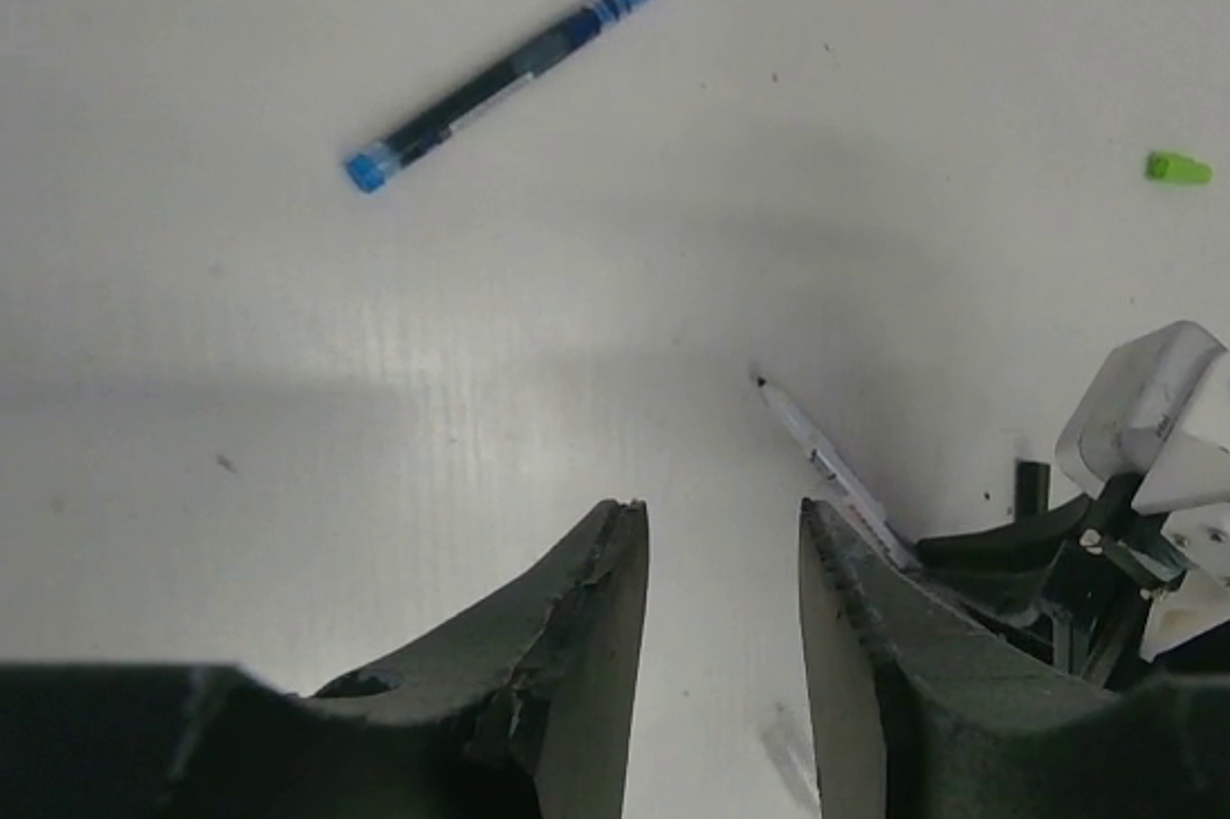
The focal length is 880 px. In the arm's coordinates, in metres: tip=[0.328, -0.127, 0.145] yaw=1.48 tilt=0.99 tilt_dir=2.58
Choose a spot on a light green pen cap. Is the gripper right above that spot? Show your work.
Light green pen cap: at (1175, 167)
Spot straight below the gripper: (475, 460)
Offset right in the image: about 0.339 m
Offset up in the image: about 0.129 m
Image right, in the arm's axes = (cos(yaw), sin(yaw)) = (cos(1.48), sin(1.48)) = (0.091, 0.996)
Image up, in the arm's axes = (-sin(yaw), cos(yaw)) = (-0.996, 0.091)
Move = offset right * image right + offset up * image up = 0.339 * (0.091, 0.996) + 0.129 * (-0.996, 0.091) = (-0.098, 0.349) m
Goal = tip + move = (0.328, -0.127) + (-0.098, 0.349) = (0.230, 0.222) m
Length of the move = sqrt((-0.098)^2 + 0.349^2) = 0.362 m
Lined up (within 0.02 m)? 0.362 >= 0.02, so no
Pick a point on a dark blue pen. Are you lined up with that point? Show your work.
Dark blue pen: at (506, 79)
Spot straight below the gripper: (475, 460)
Offset right in the image: about 0.005 m
Offset up in the image: about 0.107 m
Image right, in the arm's axes = (cos(yaw), sin(yaw)) = (cos(1.48), sin(1.48)) = (0.091, 0.996)
Image up, in the arm's axes = (-sin(yaw), cos(yaw)) = (-0.996, 0.091)
Move = offset right * image right + offset up * image up = 0.005 * (0.091, 0.996) + 0.107 * (-0.996, 0.091) = (-0.106, 0.015) m
Goal = tip + move = (0.328, -0.127) + (-0.106, 0.015) = (0.222, -0.112) m
Length of the move = sqrt((-0.106)^2 + 0.015^2) = 0.107 m
Lined up (within 0.02 m)? 0.107 >= 0.02, so no
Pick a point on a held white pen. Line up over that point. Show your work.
Held white pen: at (831, 472)
Spot straight below the gripper: (475, 460)
Offset right in the image: about 0.133 m
Offset up in the image: about -0.010 m
Image right, in the arm's axes = (cos(yaw), sin(yaw)) = (cos(1.48), sin(1.48)) = (0.091, 0.996)
Image up, in the arm's axes = (-sin(yaw), cos(yaw)) = (-0.996, 0.091)
Move = offset right * image right + offset up * image up = 0.133 * (0.091, 0.996) + (-0.010) * (-0.996, 0.091) = (0.022, 0.132) m
Goal = tip + move = (0.328, -0.127) + (0.022, 0.132) = (0.350, 0.005) m
Length of the move = sqrt(0.022^2 + 0.132^2) = 0.134 m
Already lined up (within 0.02 m)? 0.134 >= 0.02, so no
